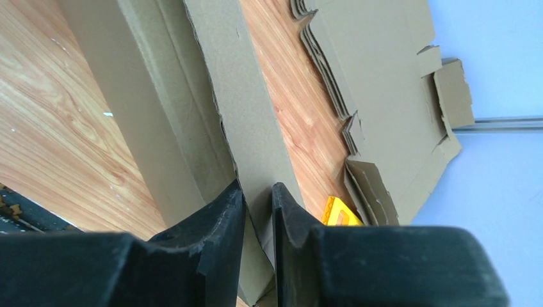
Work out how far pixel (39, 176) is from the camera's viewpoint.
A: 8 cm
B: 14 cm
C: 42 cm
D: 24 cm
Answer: D
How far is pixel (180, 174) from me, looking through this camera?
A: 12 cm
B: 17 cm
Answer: B
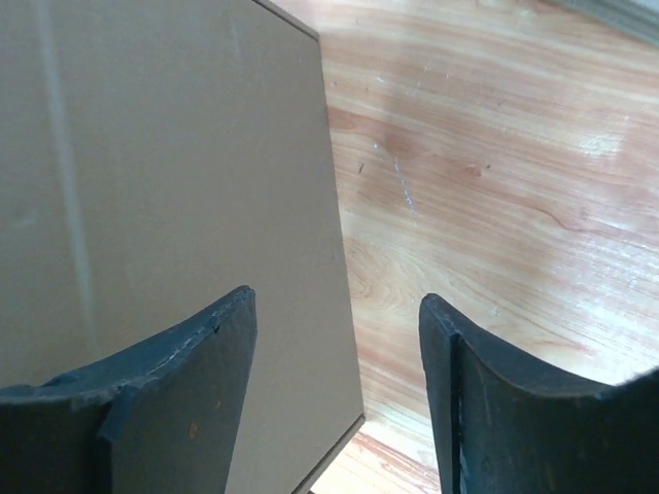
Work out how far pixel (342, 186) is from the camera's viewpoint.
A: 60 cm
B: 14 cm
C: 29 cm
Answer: C
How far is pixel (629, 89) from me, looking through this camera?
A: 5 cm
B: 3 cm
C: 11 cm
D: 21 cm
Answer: D
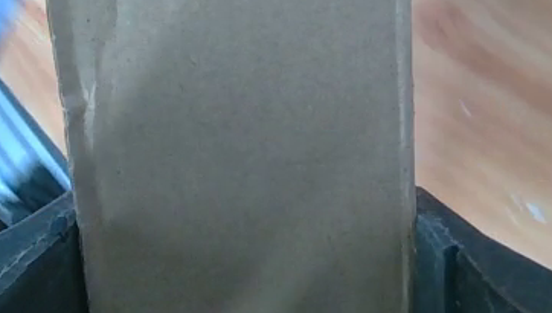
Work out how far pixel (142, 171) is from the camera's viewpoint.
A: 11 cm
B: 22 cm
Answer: A
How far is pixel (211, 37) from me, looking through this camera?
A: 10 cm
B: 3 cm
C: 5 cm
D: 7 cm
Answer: A
